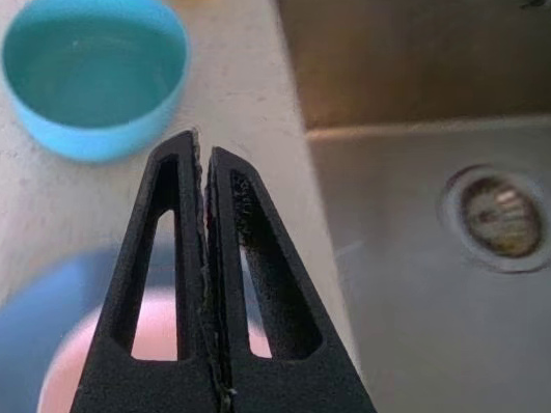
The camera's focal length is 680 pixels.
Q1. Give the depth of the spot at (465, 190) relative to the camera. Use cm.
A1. Its depth is about 72cm.

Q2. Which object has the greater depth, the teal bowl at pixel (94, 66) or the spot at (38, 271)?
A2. The teal bowl at pixel (94, 66), I'd say.

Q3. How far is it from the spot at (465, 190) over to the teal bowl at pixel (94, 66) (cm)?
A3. Just about 43cm.

